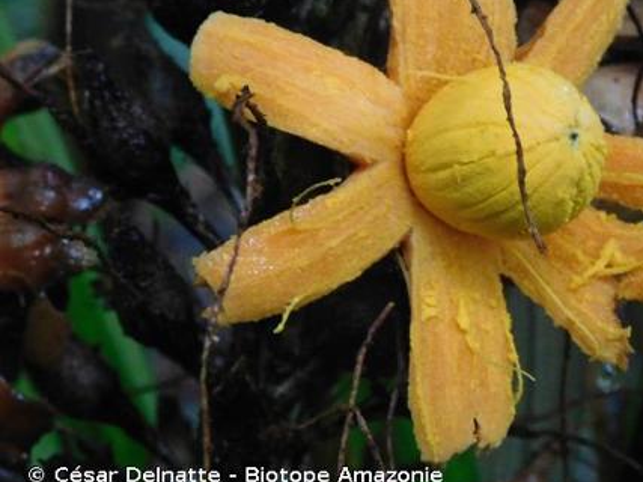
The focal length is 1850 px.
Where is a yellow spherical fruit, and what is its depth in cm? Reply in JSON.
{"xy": [488, 151], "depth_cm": 23.9}
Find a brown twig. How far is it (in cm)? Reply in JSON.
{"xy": [488, 35], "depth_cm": 23.5}
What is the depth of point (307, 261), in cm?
23.9
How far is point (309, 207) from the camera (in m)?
0.240
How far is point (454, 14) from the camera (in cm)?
25.6
